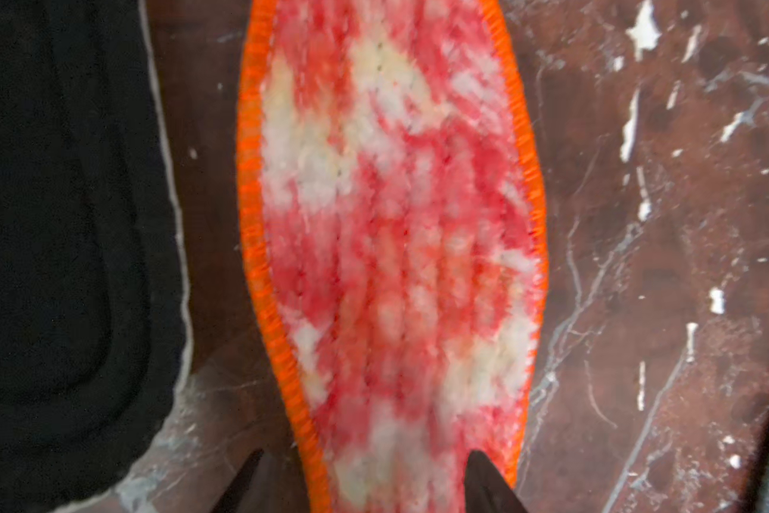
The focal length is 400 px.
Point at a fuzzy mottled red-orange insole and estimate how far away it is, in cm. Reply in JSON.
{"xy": [390, 198], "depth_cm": 9.5}
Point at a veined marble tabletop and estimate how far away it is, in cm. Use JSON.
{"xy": [669, 198], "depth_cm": 12.0}
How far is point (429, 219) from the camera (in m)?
0.10
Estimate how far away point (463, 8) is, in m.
0.09
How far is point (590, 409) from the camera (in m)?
0.12
